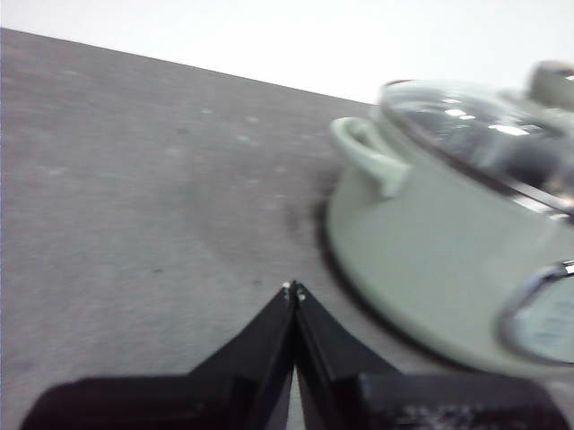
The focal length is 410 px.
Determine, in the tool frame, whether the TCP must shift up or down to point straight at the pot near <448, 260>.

Down.

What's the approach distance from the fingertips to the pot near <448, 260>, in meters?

0.108 meters.

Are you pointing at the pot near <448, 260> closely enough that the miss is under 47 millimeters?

No

